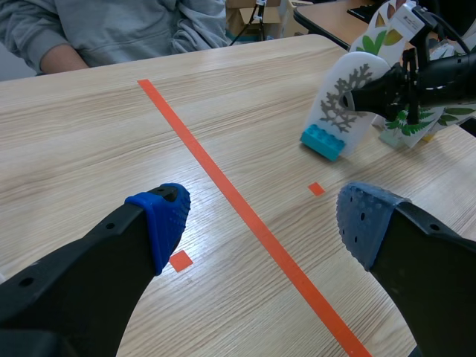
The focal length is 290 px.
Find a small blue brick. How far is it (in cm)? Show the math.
Position in the image: (314, 137)
Endpoints: (304, 131), (340, 152)
Size in the image = sqrt((340 - 304)^2 + (152 - 131)^2) = 42 px
Actual size: about 6.3 cm
Distance = focal length * actual size / size in the image = 290 * 6.3 / 42 = 43.5 cm
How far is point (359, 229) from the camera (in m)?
0.113
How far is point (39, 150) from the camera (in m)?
0.374
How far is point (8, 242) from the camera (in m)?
0.295
